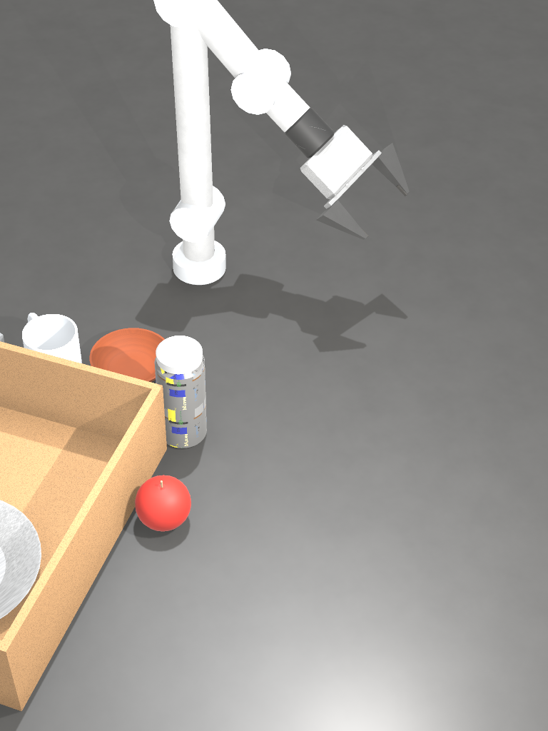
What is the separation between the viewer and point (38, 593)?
1204mm

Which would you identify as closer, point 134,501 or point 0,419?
point 134,501

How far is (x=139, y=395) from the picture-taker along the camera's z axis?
1.436 m

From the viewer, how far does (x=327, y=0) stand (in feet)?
7.878

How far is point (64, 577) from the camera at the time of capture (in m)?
1.261

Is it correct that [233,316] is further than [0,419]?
Yes

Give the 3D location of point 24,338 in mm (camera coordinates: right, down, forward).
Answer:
(-335, -36, 1540)

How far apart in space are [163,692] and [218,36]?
2.657 ft

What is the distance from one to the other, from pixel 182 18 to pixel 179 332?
450 millimetres

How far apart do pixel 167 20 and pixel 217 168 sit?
1.720ft

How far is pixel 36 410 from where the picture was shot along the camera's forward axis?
1.531m

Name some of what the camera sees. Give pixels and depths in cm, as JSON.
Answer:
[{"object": "jar", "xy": [182, 390], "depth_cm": 142.6}]

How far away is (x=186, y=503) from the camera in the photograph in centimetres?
138.8

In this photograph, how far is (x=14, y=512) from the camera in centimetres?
140.1

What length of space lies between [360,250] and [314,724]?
2.681 ft

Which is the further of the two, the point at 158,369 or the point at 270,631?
the point at 158,369

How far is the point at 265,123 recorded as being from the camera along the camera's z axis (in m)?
2.064

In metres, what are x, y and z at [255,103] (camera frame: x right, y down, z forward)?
(-0.024, -0.349, 1.528)
